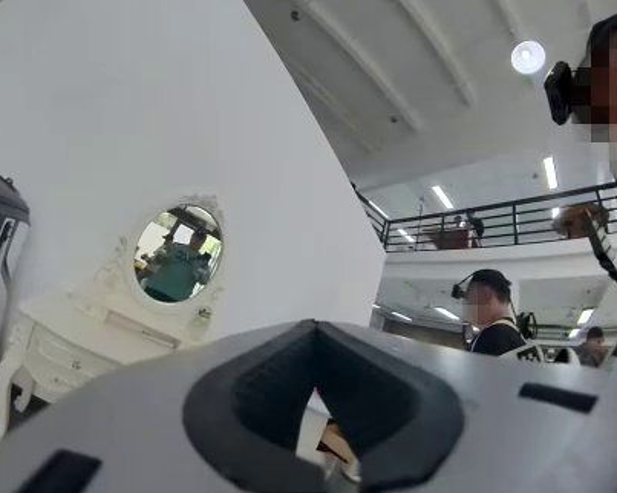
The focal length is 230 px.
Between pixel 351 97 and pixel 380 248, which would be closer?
pixel 380 248

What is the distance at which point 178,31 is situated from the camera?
1106 mm

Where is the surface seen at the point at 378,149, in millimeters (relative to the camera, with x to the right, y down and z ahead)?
(1964, -2657, 5857)

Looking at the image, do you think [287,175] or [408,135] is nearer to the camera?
[287,175]

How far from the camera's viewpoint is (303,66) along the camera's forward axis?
4.296 meters

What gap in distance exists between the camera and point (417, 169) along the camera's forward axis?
509.5 centimetres

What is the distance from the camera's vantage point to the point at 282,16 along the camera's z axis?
10.735 feet

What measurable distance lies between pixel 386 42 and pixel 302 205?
459.5cm

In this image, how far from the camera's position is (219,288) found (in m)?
1.340

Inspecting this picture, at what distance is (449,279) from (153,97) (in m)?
4.279

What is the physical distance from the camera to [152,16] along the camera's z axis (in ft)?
3.191

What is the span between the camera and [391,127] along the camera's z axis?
517.9cm

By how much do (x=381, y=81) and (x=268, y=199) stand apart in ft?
15.186

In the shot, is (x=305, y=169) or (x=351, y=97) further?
(x=351, y=97)

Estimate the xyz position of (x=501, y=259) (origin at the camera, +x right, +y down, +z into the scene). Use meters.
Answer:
(2.778, 0.279, 2.806)

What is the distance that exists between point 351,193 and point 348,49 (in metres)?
3.956

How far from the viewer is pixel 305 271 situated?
68.12 inches

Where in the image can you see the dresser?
[77, 337]
